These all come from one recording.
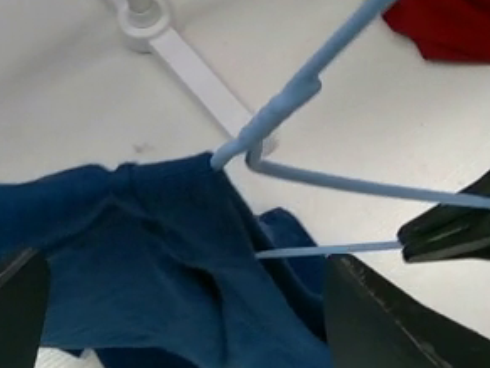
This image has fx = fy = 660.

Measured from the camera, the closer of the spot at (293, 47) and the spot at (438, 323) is the spot at (438, 323).
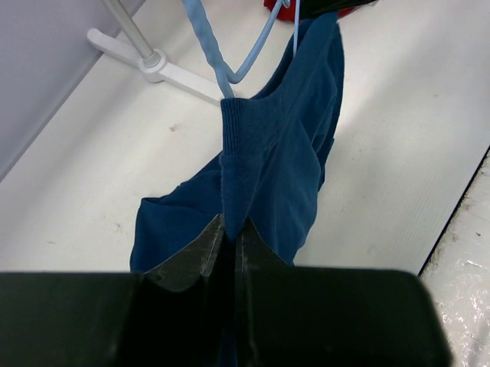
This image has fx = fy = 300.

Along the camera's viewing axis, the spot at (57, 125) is 600 millimeters out.
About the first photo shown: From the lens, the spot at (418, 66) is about 664 millimeters away.
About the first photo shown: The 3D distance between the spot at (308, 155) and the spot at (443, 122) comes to 132 millimeters.
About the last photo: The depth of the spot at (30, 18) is 518 millimeters.
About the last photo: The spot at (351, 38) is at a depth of 505 millimeters.
